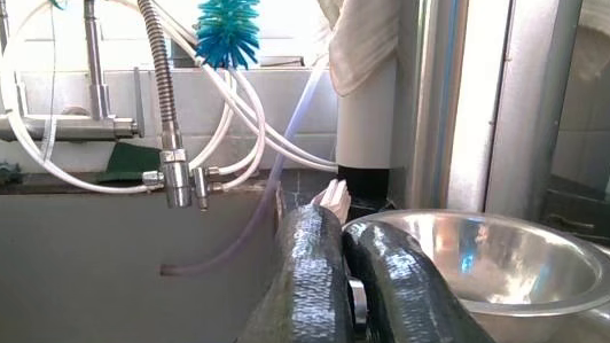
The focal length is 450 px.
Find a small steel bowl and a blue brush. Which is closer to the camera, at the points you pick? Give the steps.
Small steel bowl: at (521, 275), depth ≈ 23.3 cm
Blue brush: at (228, 31), depth ≈ 39.8 cm
Depths: 23.3 < 39.8
Closer: small steel bowl
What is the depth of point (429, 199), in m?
0.35
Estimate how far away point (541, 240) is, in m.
0.24
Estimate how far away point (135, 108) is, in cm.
53.5
